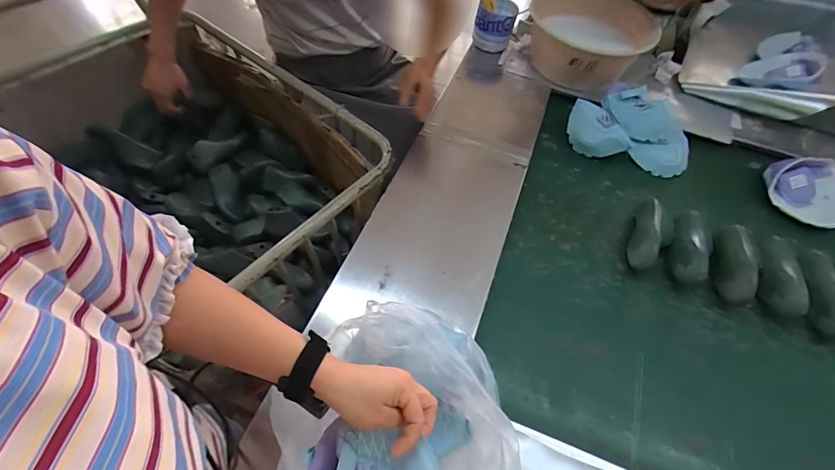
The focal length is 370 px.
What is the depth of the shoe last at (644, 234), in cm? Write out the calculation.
Edges: (655, 198), (637, 270)
Real span ≈ 13.8 cm
Span in pixels = √((655 − 637)² + (270 − 198)²) = 74 px
Distance = focal length × real span ÷ span in pixels = 370 × 13.8 ÷ 74 = 69.0 cm
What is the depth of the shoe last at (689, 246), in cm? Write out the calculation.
Edges: (692, 209), (686, 283)
Real span ≈ 13.6 cm
Span in pixels = √((692 − 686)² + (283 − 209)²) = 74 px
Distance = focal length × real span ÷ span in pixels = 370 × 13.6 ÷ 74 = 68.0 cm
